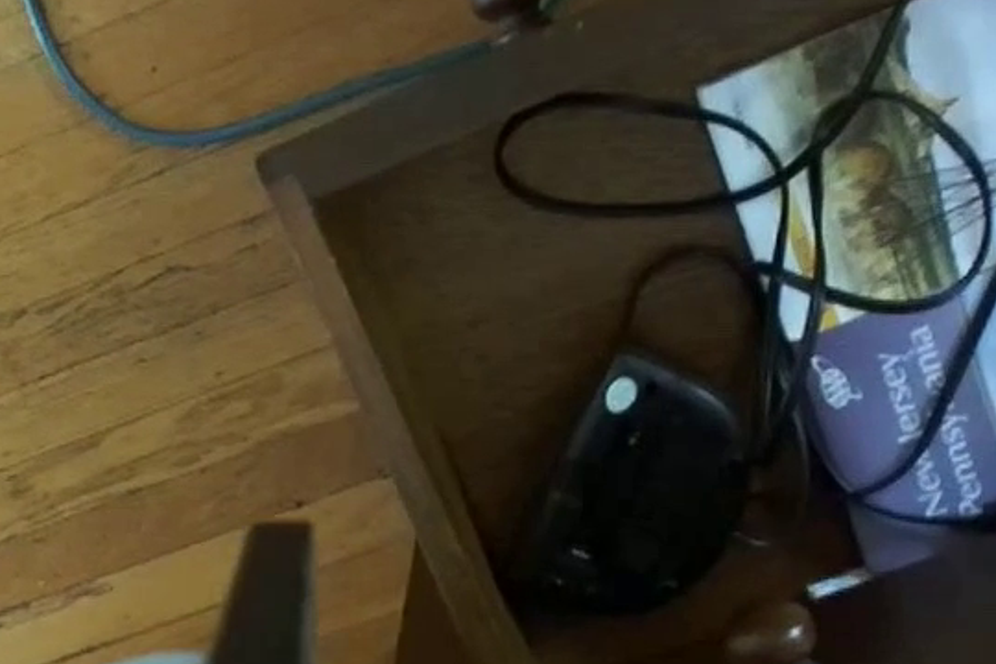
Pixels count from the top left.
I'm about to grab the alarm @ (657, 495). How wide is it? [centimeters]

6.7 centimeters

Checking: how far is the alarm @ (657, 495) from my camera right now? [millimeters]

476 millimeters

